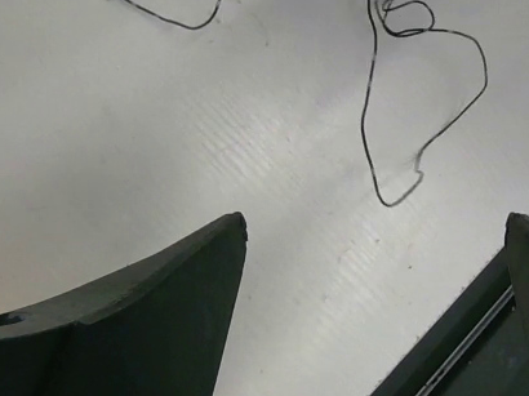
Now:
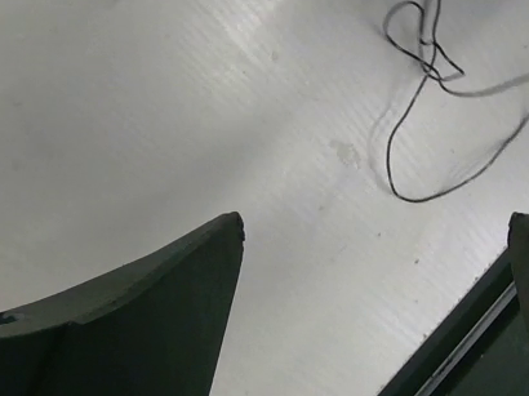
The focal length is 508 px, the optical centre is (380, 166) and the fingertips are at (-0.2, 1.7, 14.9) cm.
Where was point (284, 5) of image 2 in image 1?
[307, 50]
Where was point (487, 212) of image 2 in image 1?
[469, 227]
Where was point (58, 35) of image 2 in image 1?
[146, 65]
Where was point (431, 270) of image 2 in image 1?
[423, 276]
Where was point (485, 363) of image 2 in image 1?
[473, 370]
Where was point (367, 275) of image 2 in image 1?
[367, 275]
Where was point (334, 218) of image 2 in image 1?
[341, 222]
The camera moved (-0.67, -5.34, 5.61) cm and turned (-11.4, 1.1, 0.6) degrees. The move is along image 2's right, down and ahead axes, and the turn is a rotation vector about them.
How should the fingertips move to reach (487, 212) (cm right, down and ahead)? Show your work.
Same point in image 1: (469, 227)
Lens distortion: small
With the camera's turn undone = (469, 227) rotated by (11.4, -1.1, -0.6) degrees = (459, 125)
Parallax in y = 125 - 212 = -87 px
Pixels from centre = 125 - 166 = -41 px
Depth = (focal length × move down - pixels from centre × move ahead) / parallax = (508 × (-5.34) - (-41) × 5.61) / (-87) = (-2712.72 - (-230.01)) / (-87) = -2482.71 / (-87) = 28.5 cm
Right of the camera = (x - centre x) × depth / focal length = (487 - 380) × 28.5 / 508 = 6.0 cm
Down from the camera = (y - centre y) × depth / focal length = (212 - 166) × 28.5 / 508 = 2.6 cm
From the fingertips = (right, down, depth) - fingertips = (6.0, 2.6, 28.5) - (-0.2, 1.7, 14.9) = (6.2, 0.9, 13.6) cm
Would closing now pinch that exact spot? no
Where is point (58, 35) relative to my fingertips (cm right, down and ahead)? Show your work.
Same point in image 1: (146, 65)
Lens distortion: small
With the camera's turn undone = (146, 65) rotated by (11.4, -1.1, -0.6) degrees = (117, -45)
Parallax in y = -45 - 35 = -80 px
Pixels from centre = -45 - 166 = -211 px
Depth = (focal length × move down - pixels from centre × move ahead) / parallax = (508 × (-5.34) - (-211) × 5.61) / (-80) = (-2712.72 - (-1183.71)) / (-80) = -1529.01 / (-80) = 19.1 cm
Right of the camera ≈ -12.3 cm
Down from the camera ≈ -5.0 cm
From the fingertips = (right, down, depth) - fingertips = (-12.3, -5.0, 19.1) - (-0.2, 1.7, 14.9) = (-12.1, -6.7, 4.2) cm
Would closing now pinch that exact spot? no
